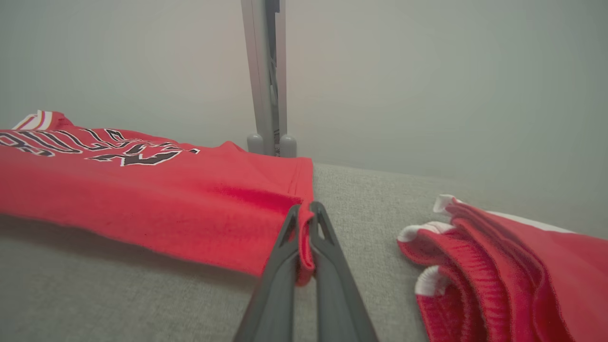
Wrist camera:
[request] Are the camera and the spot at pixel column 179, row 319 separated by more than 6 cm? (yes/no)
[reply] Yes
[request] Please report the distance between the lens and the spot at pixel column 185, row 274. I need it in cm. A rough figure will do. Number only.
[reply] 15
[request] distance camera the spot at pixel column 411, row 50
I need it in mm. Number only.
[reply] 398
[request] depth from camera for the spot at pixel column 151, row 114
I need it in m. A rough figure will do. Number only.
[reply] 0.56
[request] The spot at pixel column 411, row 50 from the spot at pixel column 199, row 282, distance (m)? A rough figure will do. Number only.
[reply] 0.45
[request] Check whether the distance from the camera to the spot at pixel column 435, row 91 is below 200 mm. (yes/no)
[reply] No
